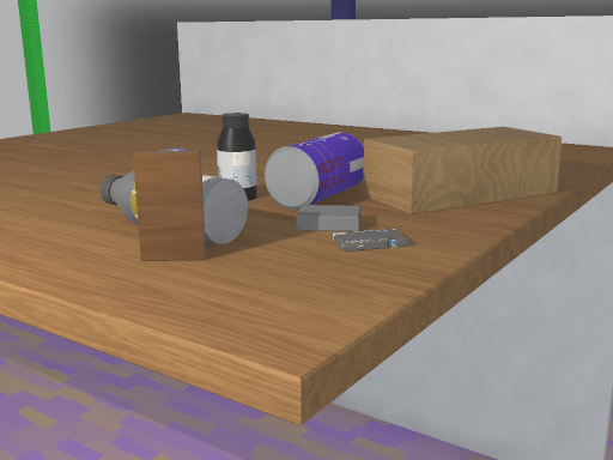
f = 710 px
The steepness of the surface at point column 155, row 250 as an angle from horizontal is 90°.
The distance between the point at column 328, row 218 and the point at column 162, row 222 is 0.162 m.
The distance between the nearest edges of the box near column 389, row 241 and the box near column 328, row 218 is 0.022 m.
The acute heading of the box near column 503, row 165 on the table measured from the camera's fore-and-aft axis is 63°.
